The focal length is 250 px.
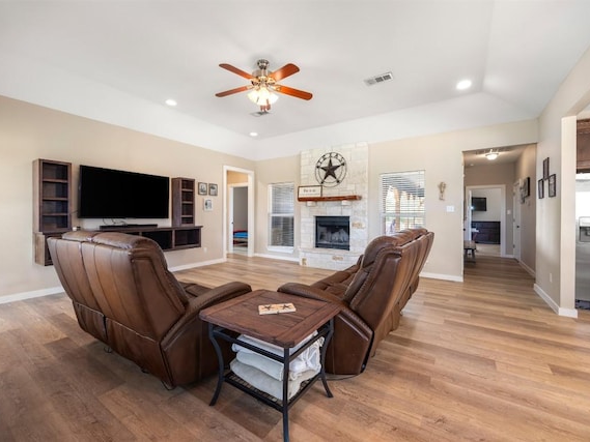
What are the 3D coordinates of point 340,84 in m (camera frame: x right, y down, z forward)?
(0.70, -2.11, 3.92)

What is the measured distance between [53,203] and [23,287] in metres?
1.21

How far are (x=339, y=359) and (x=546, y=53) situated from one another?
3.69 metres

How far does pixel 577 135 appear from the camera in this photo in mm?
3300

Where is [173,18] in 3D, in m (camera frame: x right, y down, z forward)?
(-1.24, -2.08, 2.59)

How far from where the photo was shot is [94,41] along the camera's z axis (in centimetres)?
296

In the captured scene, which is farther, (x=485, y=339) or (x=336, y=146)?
(x=336, y=146)

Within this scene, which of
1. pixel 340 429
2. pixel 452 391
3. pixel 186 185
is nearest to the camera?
pixel 340 429

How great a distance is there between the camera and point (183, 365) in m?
1.59

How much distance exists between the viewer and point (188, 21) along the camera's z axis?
2.63 m

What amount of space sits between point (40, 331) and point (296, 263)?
4545 millimetres

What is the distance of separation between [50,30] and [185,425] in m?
4.09

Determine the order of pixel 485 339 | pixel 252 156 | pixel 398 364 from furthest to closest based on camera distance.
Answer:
1. pixel 252 156
2. pixel 485 339
3. pixel 398 364

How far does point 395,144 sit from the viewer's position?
516 centimetres

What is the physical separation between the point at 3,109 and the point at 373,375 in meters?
5.27

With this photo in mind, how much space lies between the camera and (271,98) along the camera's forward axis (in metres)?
3.26

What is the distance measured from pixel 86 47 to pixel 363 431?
15.2 ft

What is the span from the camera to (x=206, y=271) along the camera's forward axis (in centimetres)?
525

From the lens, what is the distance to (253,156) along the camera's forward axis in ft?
23.1

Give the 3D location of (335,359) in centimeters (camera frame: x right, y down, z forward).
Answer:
(28, 98, 180)

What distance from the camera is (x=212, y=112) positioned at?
4988 millimetres

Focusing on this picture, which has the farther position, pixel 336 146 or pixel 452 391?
pixel 336 146
